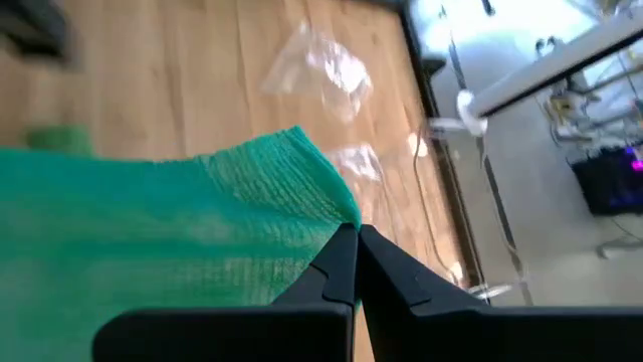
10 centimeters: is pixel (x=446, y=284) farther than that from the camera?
No

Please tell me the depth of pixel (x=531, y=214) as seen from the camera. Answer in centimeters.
222.5 centimeters

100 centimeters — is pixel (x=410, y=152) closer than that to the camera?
Yes

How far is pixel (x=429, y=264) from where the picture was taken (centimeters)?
53.7 centimeters

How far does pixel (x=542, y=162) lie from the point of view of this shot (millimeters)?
2490 millimeters

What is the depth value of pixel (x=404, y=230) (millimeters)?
531 millimeters

